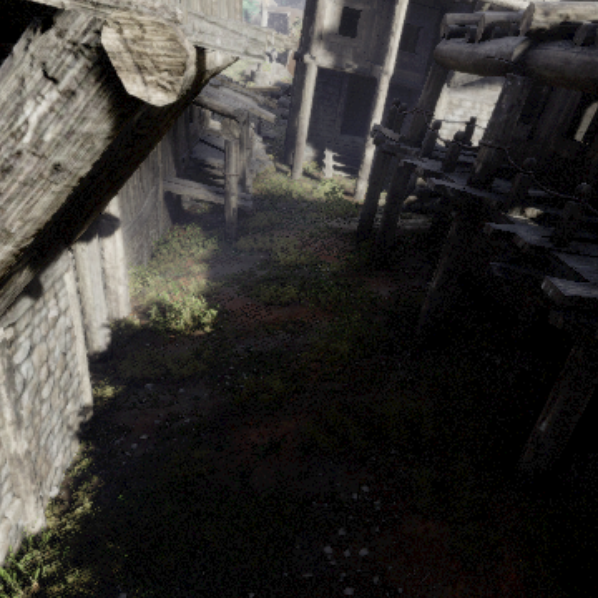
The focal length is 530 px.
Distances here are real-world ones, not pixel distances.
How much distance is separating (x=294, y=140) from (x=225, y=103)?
406 inches

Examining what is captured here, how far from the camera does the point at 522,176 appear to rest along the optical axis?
7997 mm

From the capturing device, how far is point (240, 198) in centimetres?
1785

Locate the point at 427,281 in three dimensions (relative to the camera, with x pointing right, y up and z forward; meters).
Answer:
(3.35, 0.39, 13.62)

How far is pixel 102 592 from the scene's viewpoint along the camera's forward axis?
582 cm

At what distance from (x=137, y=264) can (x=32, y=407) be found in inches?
336

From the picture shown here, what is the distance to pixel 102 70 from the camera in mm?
2421

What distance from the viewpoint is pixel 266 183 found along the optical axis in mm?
23812

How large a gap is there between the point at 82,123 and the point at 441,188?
7.41m

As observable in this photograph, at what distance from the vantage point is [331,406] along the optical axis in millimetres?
8546

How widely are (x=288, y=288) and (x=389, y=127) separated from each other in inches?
232

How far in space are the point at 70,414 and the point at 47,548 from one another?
2.18m

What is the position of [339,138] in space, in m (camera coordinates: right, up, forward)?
(2.08, 7.19, 26.31)

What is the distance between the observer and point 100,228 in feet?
40.1

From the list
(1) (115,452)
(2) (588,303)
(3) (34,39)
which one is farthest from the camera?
(1) (115,452)

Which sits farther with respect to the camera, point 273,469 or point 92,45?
point 273,469

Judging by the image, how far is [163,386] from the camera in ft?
32.6

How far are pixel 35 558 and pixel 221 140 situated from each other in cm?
2111

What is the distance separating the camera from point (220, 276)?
14712 mm

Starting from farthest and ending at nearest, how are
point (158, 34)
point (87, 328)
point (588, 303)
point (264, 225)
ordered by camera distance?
1. point (264, 225)
2. point (87, 328)
3. point (588, 303)
4. point (158, 34)

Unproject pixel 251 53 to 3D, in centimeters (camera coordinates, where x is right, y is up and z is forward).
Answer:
(-18, 104, 261)

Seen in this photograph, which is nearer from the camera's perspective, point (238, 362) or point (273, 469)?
point (273, 469)

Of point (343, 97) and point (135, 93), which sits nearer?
point (135, 93)
